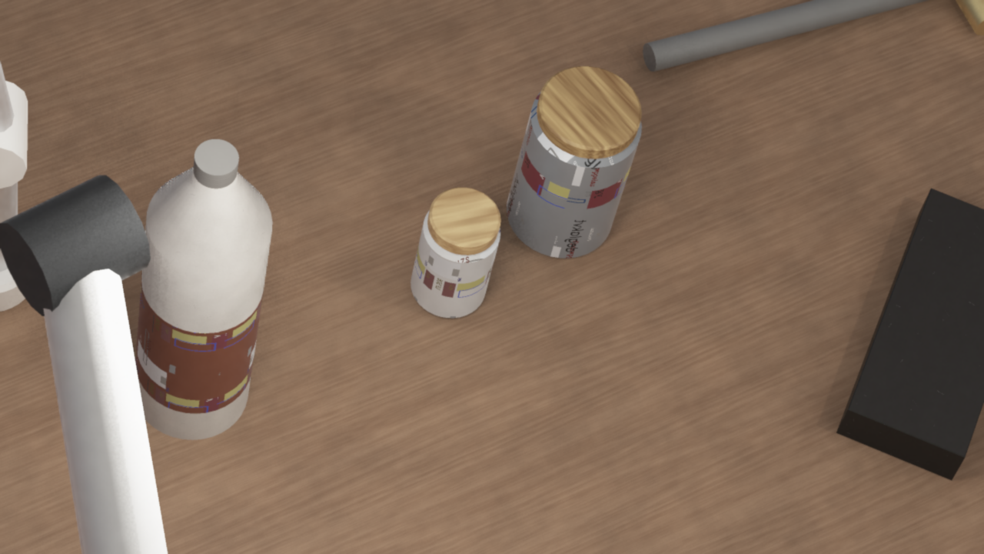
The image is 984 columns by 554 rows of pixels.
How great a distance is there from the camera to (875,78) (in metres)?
2.45

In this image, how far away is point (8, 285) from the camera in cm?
217.9

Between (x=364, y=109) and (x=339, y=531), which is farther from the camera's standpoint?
(x=364, y=109)

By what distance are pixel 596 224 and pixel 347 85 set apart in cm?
25.4

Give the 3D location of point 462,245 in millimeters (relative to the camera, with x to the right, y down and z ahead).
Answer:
(-22, -24, 2173)

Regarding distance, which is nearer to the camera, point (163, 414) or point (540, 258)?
point (163, 414)

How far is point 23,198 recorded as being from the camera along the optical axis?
226.3 cm

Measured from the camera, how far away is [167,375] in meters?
2.10

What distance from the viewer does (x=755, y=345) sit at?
228.9 cm

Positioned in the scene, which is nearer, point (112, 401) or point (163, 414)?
point (112, 401)

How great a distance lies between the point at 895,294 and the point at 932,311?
32mm

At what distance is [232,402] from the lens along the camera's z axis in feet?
7.04

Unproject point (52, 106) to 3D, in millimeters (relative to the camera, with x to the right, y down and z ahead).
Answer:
(-356, -138, 2315)

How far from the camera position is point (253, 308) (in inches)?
80.71

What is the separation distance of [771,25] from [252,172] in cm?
46.9

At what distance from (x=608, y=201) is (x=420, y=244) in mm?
155

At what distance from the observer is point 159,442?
216.3 centimetres
